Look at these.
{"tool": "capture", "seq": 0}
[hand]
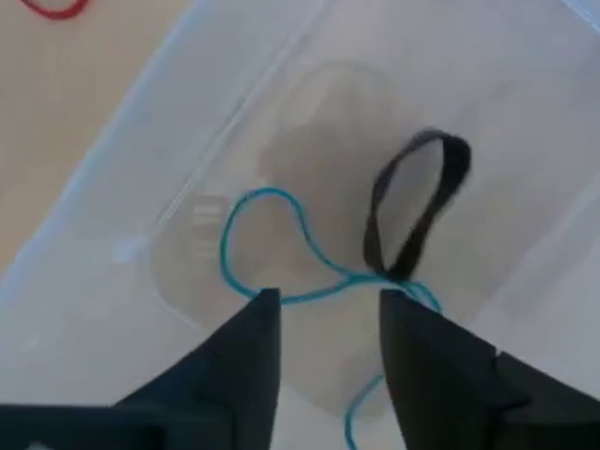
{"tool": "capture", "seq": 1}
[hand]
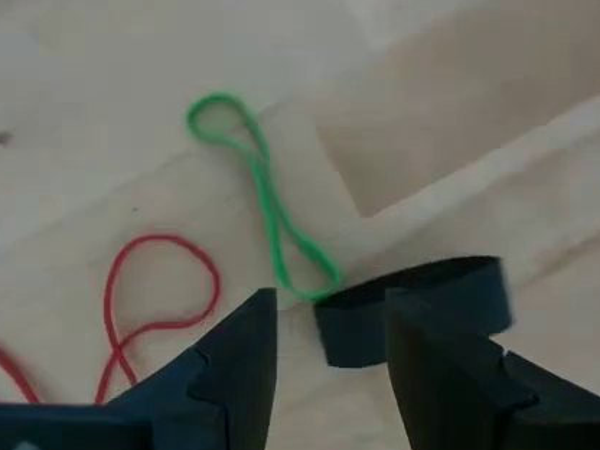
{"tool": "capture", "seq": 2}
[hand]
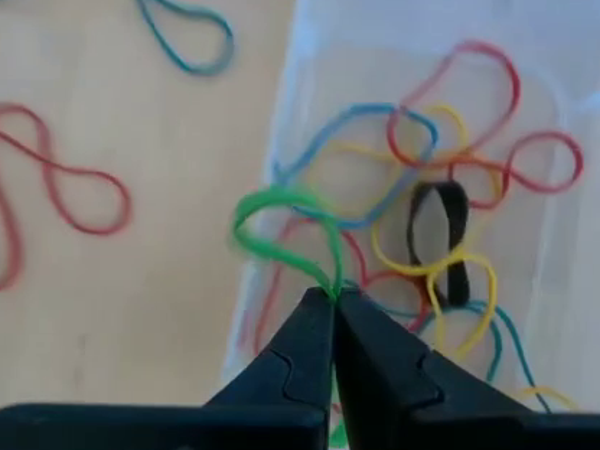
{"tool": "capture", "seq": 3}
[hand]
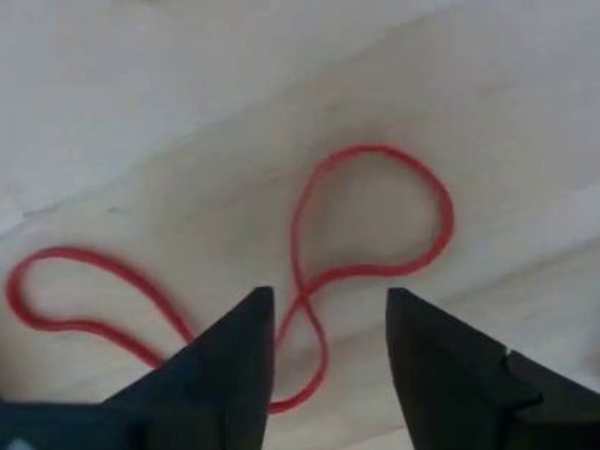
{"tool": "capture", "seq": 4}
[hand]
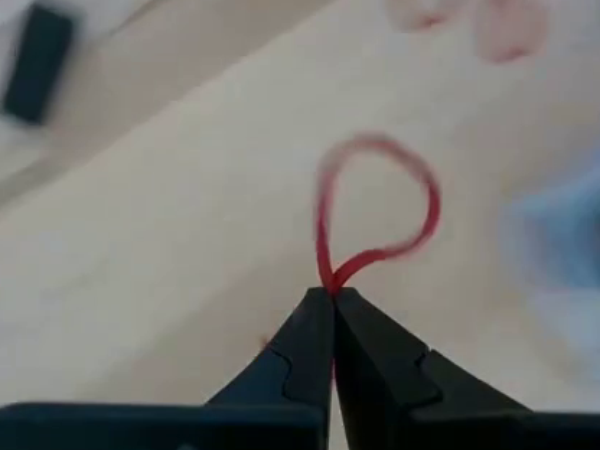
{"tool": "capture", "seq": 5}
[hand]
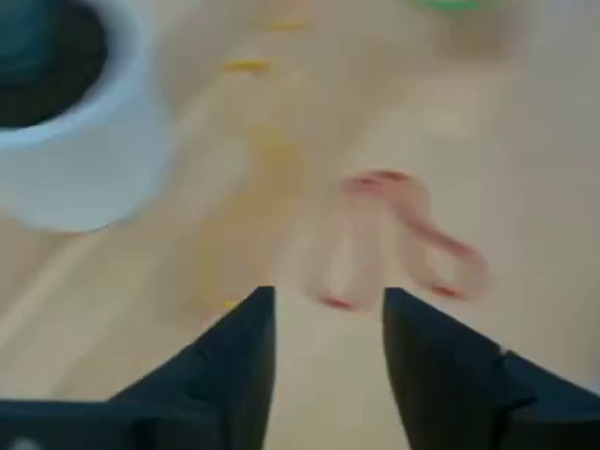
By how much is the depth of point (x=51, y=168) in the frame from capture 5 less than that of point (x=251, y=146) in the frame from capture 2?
3.0cm

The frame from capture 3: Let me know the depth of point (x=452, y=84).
10.3cm

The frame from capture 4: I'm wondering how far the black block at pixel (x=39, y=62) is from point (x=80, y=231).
8.4cm

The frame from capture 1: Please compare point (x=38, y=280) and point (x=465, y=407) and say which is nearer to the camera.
point (x=465, y=407)

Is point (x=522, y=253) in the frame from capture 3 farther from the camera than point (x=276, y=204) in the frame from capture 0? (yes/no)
no

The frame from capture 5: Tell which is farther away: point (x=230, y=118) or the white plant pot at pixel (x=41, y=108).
point (x=230, y=118)

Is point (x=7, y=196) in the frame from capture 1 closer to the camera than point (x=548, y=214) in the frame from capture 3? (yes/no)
no

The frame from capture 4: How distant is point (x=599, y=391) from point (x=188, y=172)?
25.4cm

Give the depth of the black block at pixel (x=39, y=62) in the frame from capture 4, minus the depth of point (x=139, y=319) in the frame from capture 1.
6.7cm

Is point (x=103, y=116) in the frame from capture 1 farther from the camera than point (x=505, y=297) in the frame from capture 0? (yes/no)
no

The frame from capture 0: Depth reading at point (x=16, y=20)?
15.8cm

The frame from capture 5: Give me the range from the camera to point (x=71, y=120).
16.4cm

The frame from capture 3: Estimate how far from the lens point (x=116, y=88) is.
10.6cm

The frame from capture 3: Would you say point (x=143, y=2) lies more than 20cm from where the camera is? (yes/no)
no

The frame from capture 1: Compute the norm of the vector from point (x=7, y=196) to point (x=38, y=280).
2.9cm

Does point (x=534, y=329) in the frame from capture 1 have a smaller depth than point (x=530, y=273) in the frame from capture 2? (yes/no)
yes

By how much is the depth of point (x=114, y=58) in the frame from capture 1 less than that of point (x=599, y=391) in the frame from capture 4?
11.7cm

